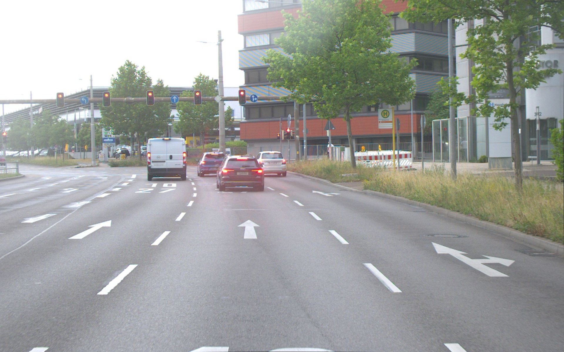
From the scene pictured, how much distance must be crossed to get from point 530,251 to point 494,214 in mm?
5273

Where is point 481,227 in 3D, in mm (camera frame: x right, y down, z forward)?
(4406, 1192, 21984)

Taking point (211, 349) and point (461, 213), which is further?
point (461, 213)

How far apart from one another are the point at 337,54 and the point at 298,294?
39527 mm

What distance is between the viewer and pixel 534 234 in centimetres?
1825

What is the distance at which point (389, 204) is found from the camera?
1224 inches

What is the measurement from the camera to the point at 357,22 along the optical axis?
168 feet

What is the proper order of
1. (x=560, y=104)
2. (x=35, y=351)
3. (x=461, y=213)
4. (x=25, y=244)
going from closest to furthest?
1. (x=35, y=351)
2. (x=25, y=244)
3. (x=461, y=213)
4. (x=560, y=104)

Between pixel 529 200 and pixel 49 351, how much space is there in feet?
49.7

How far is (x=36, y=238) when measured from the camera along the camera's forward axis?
18.5 meters

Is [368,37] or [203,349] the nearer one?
[203,349]

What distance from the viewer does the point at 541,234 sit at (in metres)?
17.6

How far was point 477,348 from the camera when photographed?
8225mm

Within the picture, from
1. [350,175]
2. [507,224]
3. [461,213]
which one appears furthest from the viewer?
[350,175]

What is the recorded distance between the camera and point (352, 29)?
51.9 m

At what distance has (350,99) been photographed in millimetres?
48919

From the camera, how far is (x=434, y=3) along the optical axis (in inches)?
955

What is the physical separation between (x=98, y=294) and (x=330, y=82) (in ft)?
127

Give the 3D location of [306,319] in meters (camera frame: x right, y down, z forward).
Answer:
(0.26, 1.43, 9.84)

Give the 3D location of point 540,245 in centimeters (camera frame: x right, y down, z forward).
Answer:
(447, 124, 1730)

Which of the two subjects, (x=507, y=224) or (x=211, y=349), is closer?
(x=211, y=349)

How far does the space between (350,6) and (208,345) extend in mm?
44078

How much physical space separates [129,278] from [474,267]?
4.86 metres
